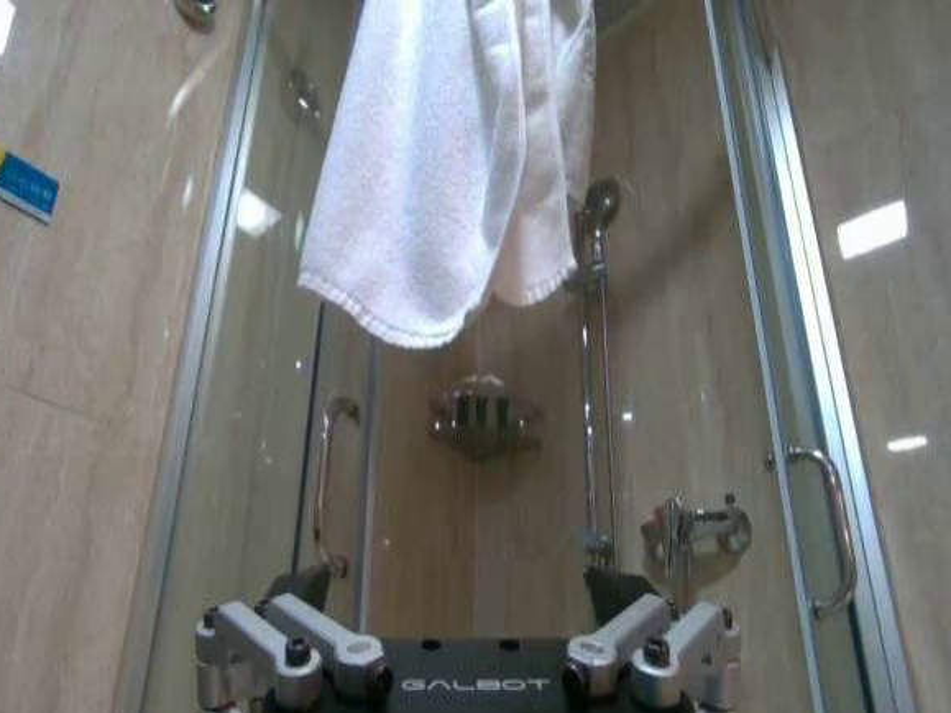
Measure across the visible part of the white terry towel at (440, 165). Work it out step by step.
Physical size ~ 31.3 cm
Endpoints: (329, 149), (583, 186)
Size in pixels = sqrt((583 - 329)**2 + (186 - 149)**2) = 257 px
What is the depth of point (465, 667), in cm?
12.8
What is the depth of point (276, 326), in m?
1.081
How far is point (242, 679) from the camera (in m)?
0.149
